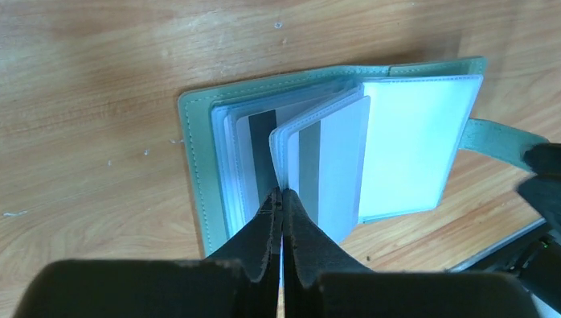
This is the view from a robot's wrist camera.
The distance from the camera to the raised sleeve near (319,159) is 151 millimetres.
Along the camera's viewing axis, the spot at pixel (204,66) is 139 millimetres out.
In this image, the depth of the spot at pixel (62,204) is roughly 139 millimetres.
